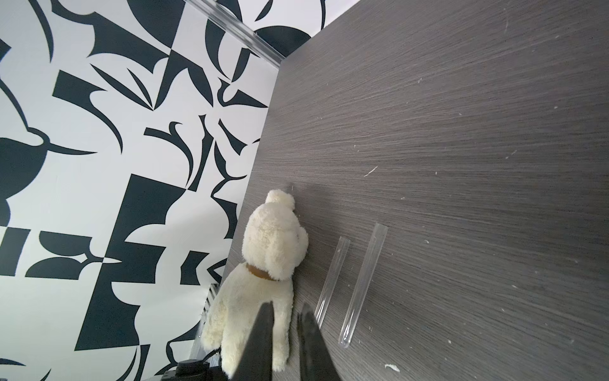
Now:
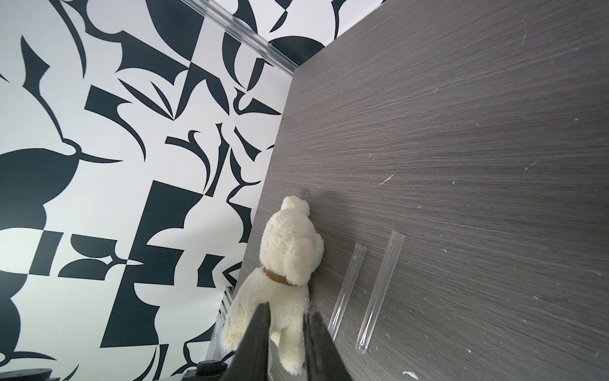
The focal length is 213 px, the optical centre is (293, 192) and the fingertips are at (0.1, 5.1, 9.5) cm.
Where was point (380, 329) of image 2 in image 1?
[363, 323]
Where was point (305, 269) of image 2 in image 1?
[288, 263]
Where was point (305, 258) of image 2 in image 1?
[288, 252]
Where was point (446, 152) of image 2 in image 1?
[429, 142]
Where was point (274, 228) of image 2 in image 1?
[257, 222]
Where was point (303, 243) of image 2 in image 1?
[286, 237]
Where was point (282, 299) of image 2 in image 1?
[265, 295]
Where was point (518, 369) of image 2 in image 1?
[497, 358]
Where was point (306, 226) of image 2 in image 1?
[290, 220]
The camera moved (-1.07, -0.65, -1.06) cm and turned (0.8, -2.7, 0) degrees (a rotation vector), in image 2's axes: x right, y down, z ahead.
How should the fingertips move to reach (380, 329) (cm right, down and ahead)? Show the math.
Match in image 1: (363, 323)
Lens distortion: small
Without the rotation = (363, 323) rotated by (-0.8, 2.7, 0) degrees = (375, 329)
Parallax in x = 375 - 380 = -5 px, too small to triangulate
Depth ≈ 26.2 cm
Right of the camera ≈ 10.7 cm
Down from the camera ≈ 15.8 cm
From the fingertips = (right, down, depth) - fingertips = (10.7, 15.8, 26.2) - (0.1, 5.1, 9.5) = (10.6, 10.7, 16.7) cm
Is that point where the fingertips would close? no
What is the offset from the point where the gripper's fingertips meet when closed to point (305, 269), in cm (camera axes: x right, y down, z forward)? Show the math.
Match in image 1: (288, 263)
Lens distortion: small
Without the rotation = (288, 263) rotated by (-0.8, 2.7, 0) degrees = (298, 266)
Parallax in x = 298 - 305 = -7 px, too small to triangulate
Depth ≈ 30.9 cm
Right of the camera ≈ 1.8 cm
Down from the camera ≈ 10.4 cm
From the fingertips = (right, down, depth) - fingertips = (1.8, 10.4, 30.9) - (0.1, 5.1, 9.5) = (1.7, 5.3, 21.4) cm
Is that point where the fingertips would close? no
